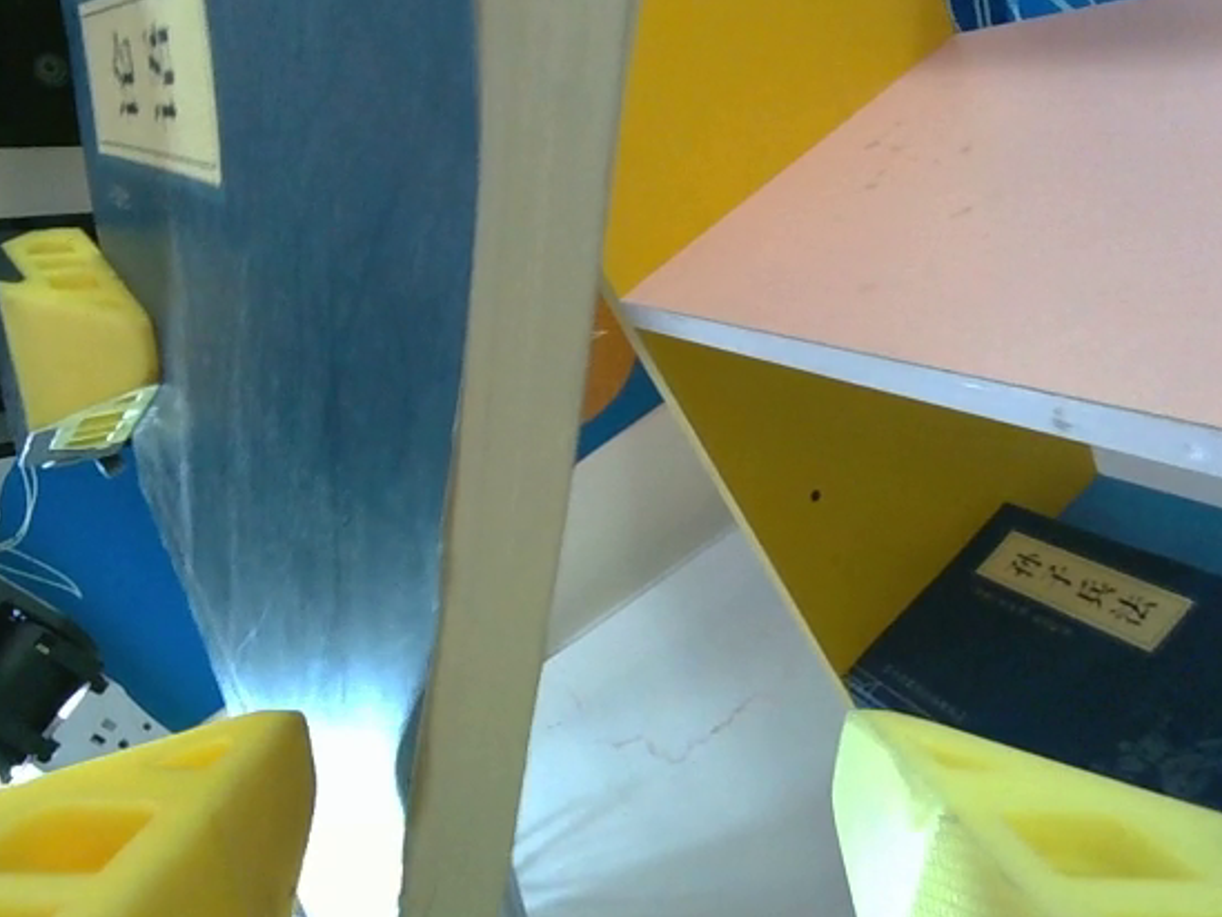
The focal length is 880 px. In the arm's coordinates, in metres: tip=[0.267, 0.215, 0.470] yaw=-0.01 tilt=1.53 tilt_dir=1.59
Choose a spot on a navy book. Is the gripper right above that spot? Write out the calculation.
Navy book: at (1069, 646)
Going straight down, the gripper lands at: (575, 753)
Offset right in the image ≈ 0.097 m
Offset up in the image ≈ 0.230 m
Image right, in the arm's axes = (cos(yaw), sin(yaw)) = (cos(-0.01), sin(-0.01)) = (1.000, -0.010)
Image up, in the arm's axes = (-sin(yaw), cos(yaw)) = (0.010, 1.000)
Move = offset right * image right + offset up * image up = 0.097 * (1.000, -0.010) + 0.230 * (0.010, 1.000) = (0.099, 0.229) m
Goal = tip + move = (0.267, 0.215) + (0.099, 0.229) = (0.366, 0.444) m
Length of the move = sqrt(0.099^2 + 0.229^2) = 0.249 m
Lined up (within 0.02 m)? 0.249 >= 0.02, so no
